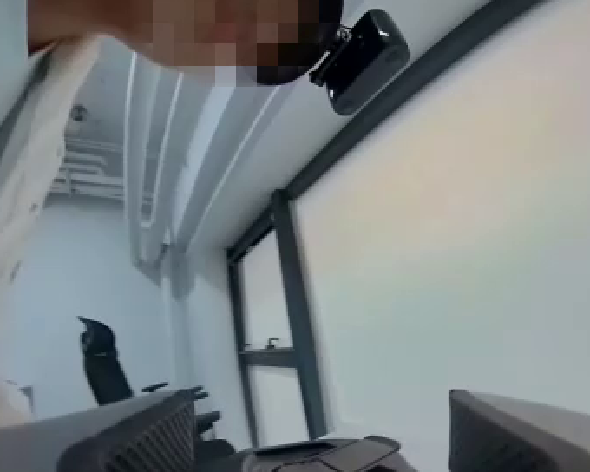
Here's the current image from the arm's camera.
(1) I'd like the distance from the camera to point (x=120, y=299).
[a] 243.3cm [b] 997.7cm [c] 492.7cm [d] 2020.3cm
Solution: [a]
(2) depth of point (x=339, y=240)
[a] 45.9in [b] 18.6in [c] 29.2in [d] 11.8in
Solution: [a]
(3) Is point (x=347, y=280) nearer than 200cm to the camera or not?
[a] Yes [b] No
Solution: [a]
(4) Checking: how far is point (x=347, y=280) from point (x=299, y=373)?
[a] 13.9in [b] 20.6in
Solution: [b]
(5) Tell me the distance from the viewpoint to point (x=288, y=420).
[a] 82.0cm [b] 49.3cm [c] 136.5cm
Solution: [c]
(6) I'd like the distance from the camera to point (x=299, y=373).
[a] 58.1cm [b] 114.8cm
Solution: [b]
